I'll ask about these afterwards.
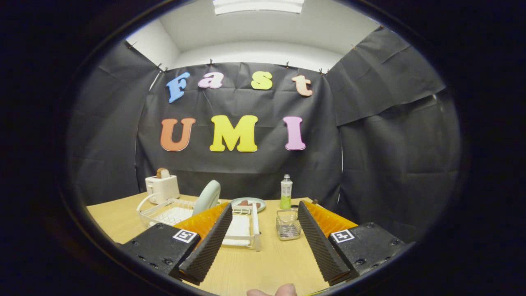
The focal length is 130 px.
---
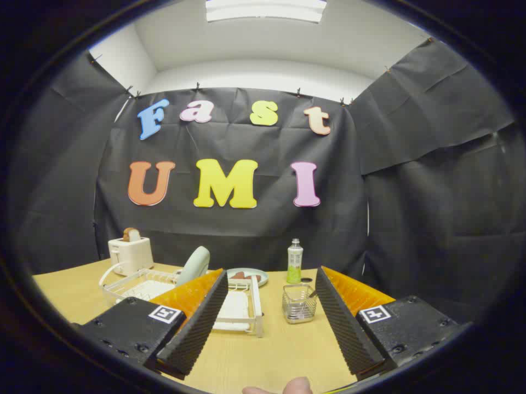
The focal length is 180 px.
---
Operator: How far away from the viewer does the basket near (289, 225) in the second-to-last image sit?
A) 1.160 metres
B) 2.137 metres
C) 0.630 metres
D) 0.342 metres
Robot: D
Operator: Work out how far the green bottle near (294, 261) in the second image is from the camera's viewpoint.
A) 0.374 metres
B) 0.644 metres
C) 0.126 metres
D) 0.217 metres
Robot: B
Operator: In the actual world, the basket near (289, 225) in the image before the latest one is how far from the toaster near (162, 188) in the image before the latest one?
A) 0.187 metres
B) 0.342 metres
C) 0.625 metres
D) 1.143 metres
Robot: C
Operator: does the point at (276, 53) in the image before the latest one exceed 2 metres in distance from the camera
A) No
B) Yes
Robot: A
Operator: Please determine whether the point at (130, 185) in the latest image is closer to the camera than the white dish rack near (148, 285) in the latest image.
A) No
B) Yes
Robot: A
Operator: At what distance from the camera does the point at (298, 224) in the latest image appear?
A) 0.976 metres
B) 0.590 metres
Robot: A
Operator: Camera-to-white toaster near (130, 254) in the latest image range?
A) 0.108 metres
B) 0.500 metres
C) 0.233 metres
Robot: B
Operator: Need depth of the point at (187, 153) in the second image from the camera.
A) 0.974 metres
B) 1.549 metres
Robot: A
